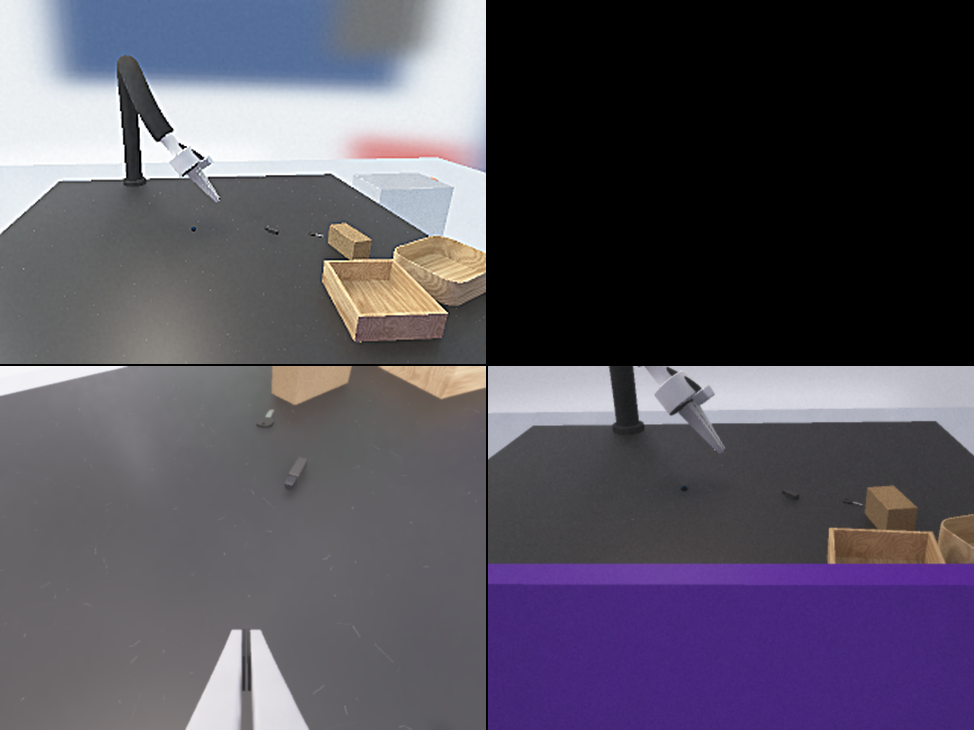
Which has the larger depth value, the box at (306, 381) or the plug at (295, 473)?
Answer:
the box
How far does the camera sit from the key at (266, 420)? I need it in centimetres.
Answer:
~31.9 centimeters
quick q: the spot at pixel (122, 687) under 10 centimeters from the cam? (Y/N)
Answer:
N
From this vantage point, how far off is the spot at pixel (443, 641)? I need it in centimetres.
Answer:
~15.3 centimeters
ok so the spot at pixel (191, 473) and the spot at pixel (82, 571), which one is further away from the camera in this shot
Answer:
the spot at pixel (191, 473)
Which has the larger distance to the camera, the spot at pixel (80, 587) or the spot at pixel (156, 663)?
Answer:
the spot at pixel (80, 587)
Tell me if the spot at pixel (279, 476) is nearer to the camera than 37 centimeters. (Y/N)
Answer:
Y
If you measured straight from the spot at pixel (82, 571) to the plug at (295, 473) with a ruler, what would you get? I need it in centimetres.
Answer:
~20.5 centimeters
